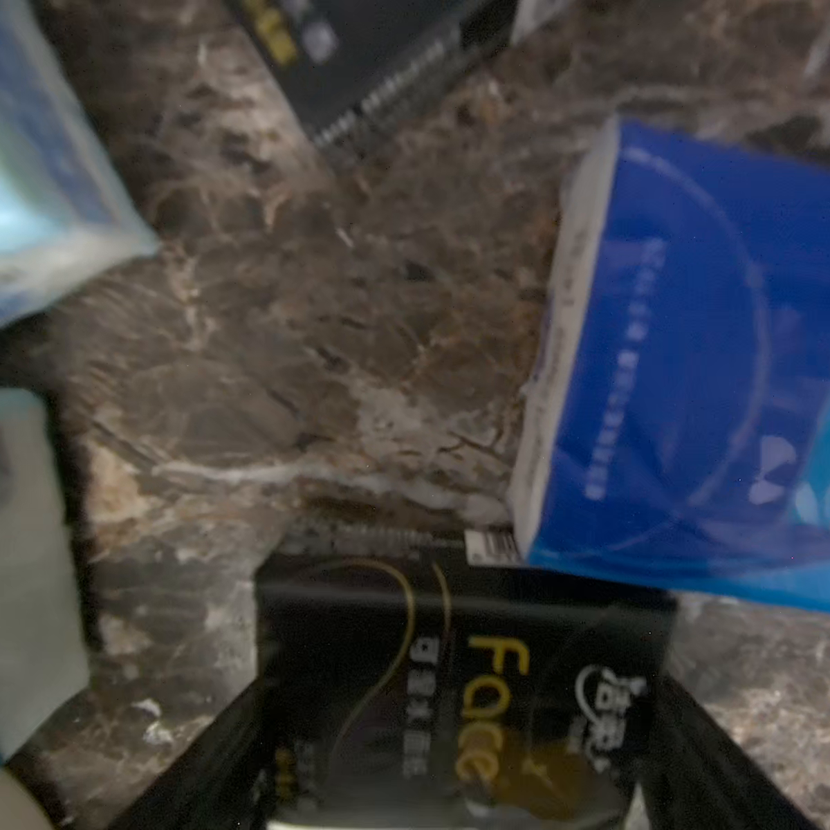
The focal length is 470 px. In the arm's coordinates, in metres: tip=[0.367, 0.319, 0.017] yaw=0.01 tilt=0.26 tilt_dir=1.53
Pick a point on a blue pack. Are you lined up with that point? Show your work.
Blue pack: pixel (825, 413)
Where the gripper would land: (458, 690)
Error right in the picture: about 0.045 m
Error up in the picture: about 0.059 m
Picture right, in the arm's axes = (cos(yaw), sin(yaw)) = (cos(0.01), sin(0.01)) = (1.000, 0.010)
Picture up, in the arm's axes = (-sin(yaw), cos(yaw)) = (-0.010, 1.000)
Move = error right * picture right + error up * picture up = 0.045 * (1.000, 0.010) + 0.059 * (-0.010, 1.000) = (0.044, 0.059) m
Target = tip + move = (0.367, 0.319) + (0.044, 0.059) = (0.411, 0.378) m
Distance to move = sqrt(0.044^2 + 0.059^2) = 0.074 m
Lined up (within 0.02 m)? 0.074 >= 0.02, so no
